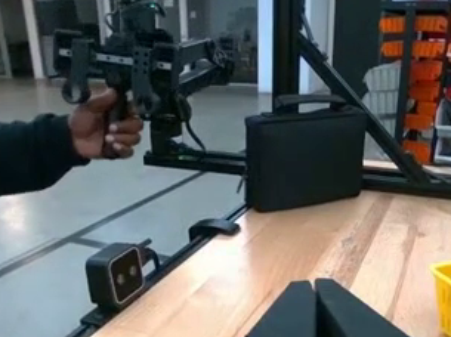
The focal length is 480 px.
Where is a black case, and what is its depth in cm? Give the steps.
Location: (302, 145)
Edge pixels: (306, 96), (306, 204)
Span in pixels = 204 − 96 = 108 px
True span ≈ 16.4 cm
Distance from the camera = focal length × true span / span in pixels = 480 × 16.4 / 108 = 72.9 cm
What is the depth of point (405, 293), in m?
0.48
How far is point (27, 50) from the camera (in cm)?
485.1
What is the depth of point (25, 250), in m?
2.24
